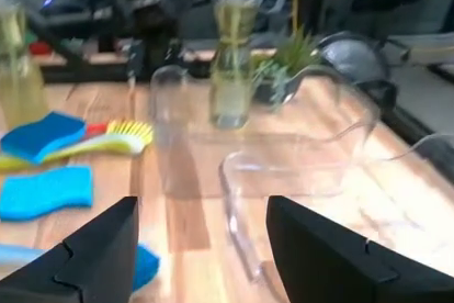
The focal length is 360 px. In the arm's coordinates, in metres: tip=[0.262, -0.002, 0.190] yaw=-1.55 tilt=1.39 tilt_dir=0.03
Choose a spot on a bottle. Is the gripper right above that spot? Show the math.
Bottle: pixel (237, 4)
Spot straight below the gripper: below the picture
Offset right in the picture ≈ 0.071 m
Offset up in the picture ≈ 0.417 m
Picture right, in the arm's axes = (cos(yaw), sin(yaw)) = (cos(-1.55), sin(-1.55)) = (0.021, -1.000)
Picture up, in the arm's axes = (-sin(yaw), cos(yaw)) = (1.000, 0.021)
Move = offset right × picture right + offset up × picture up = 0.071 × (0.021, -1.000) + 0.417 × (1.000, 0.021) = (0.418, -0.062) m
Goal = tip + move = (0.262, -0.002) + (0.418, -0.062) = (0.680, -0.064) m
Distance to move = √(0.418² + (-0.062)²) = 0.423 m
Lined up (within 0.02 m)? 0.423 ≥ 0.02, so no
